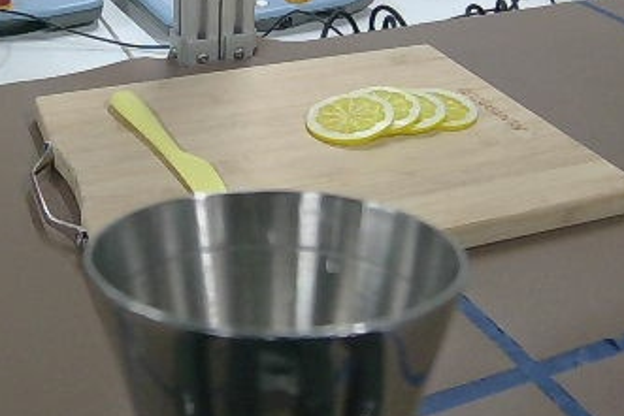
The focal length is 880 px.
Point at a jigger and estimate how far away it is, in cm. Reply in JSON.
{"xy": [242, 288], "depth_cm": 13.6}
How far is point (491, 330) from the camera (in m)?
0.43
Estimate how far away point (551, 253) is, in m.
0.49
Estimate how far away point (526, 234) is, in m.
0.51
